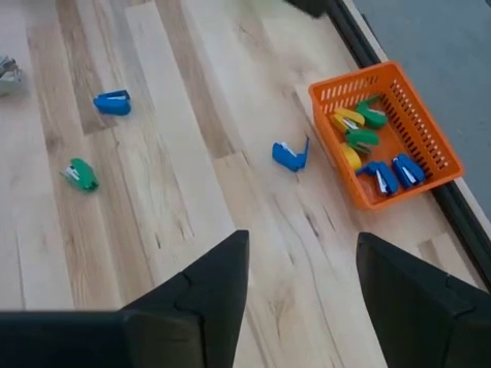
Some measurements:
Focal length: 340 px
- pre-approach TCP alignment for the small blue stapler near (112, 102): Left by 7.9 inches; up by 0.4 inches.
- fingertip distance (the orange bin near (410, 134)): 12.9 inches.
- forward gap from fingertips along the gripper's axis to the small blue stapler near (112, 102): 12.1 inches.
